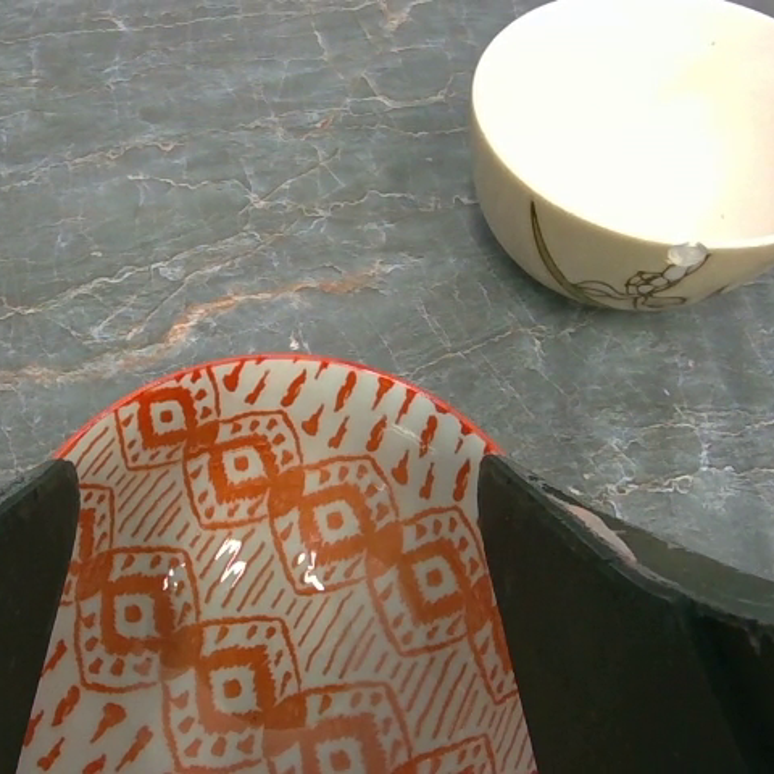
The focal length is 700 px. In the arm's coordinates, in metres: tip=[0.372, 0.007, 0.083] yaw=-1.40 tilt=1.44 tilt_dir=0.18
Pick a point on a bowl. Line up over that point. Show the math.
Bowl: pixel (674, 121)
Spot straight below the gripper: (293, 575)
Offset right in the picture ~ 0.139 m
Offset up in the picture ~ 0.143 m
Picture right, in the arm's axes = (cos(yaw), sin(yaw)) = (cos(-1.40), sin(-1.40)) = (0.170, -0.985)
Picture up, in the arm's axes = (-sin(yaw), cos(yaw)) = (0.985, 0.170)
Move = offset right * picture right + offset up * picture up = 0.139 * (0.170, -0.985) + 0.143 * (0.985, 0.170) = (0.164, -0.113) m
New position = tip + move = (0.372, 0.007) + (0.164, -0.113) = (0.536, -0.106) m
Distance to move = sqrt(0.164**2 + (-0.113)**2) = 0.199 m
Lined up to begin with (within 0.02 m)? 0.199 >= 0.02, so no
